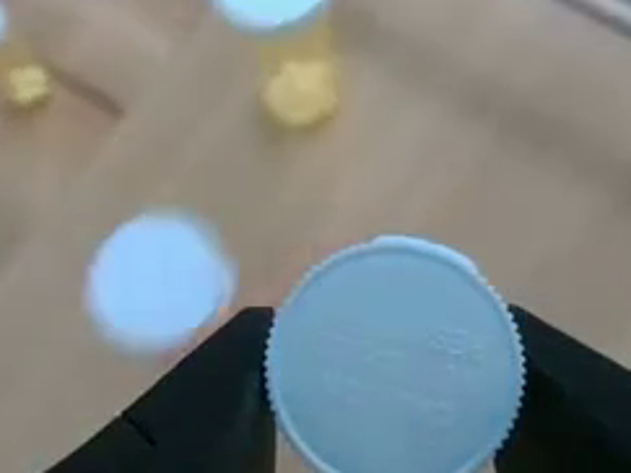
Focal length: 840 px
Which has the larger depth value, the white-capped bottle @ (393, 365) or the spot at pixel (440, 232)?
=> spot at pixel (440, 232)
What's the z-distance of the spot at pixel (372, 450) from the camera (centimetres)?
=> 8.9
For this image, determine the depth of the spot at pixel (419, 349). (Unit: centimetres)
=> 9.0
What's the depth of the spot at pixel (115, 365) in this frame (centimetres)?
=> 22.3
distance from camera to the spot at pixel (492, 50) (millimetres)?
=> 240
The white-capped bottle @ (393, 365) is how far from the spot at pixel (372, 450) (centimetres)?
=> 0.9
